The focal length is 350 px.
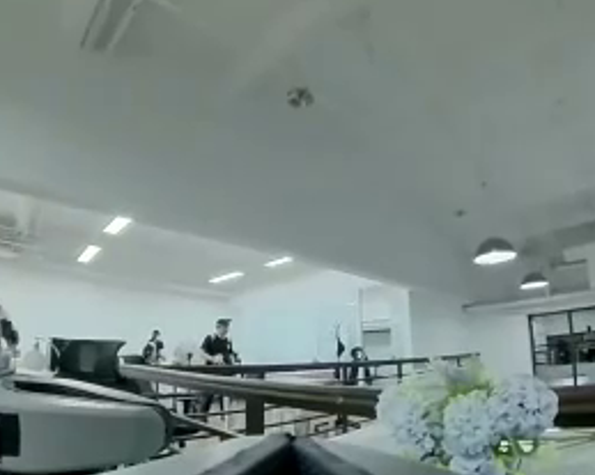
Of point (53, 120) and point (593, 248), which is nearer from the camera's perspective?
point (53, 120)

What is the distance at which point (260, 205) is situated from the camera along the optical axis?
3277 millimetres

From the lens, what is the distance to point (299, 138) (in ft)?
11.212

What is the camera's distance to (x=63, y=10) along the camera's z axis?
1935mm

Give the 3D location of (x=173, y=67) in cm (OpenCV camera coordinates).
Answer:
(-102.7, -142.0, 266.6)

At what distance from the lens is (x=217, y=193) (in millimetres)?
3016

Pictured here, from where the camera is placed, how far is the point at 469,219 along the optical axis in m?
4.716

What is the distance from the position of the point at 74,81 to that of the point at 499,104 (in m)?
3.716

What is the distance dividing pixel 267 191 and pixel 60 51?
82.52 inches

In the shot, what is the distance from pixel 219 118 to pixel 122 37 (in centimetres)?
102.5

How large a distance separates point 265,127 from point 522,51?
7.895ft

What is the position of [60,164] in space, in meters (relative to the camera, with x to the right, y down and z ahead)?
(-1.699, -0.547, 2.213)

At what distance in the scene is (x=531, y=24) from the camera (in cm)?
226.1

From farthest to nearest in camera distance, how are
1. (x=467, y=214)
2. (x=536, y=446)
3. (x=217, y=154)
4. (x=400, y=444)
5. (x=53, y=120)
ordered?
(x=467, y=214) > (x=217, y=154) > (x=53, y=120) > (x=400, y=444) > (x=536, y=446)

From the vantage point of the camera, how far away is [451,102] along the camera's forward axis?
3.063 m

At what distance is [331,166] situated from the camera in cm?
366.8

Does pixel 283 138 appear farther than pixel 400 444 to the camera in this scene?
Yes

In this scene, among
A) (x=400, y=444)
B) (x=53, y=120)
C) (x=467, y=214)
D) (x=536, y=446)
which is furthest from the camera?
(x=467, y=214)

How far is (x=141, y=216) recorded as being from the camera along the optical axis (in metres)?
2.641

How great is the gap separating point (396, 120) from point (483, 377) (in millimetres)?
3432

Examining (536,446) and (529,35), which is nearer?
(536,446)

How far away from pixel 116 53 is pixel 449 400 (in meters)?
3.088

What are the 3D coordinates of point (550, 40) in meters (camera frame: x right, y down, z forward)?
(2.125, -1.713, 2.355)
